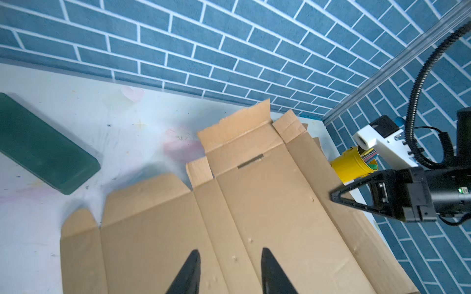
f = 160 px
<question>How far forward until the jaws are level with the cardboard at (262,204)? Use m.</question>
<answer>About 0.180 m.</answer>
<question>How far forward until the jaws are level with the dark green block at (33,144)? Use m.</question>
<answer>About 0.198 m.</answer>
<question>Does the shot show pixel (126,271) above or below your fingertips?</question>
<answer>In the shot, pixel (126,271) is below the fingertips.</answer>
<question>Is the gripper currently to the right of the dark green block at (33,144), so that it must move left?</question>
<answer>Yes.</answer>
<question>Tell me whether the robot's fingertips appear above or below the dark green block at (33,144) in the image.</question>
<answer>The robot's fingertips appear below the dark green block at (33,144) in the image.</answer>
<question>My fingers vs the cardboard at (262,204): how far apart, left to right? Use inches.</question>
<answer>About 2.6 in right, I think.</answer>
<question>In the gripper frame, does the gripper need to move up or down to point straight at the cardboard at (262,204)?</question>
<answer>Move down.</answer>
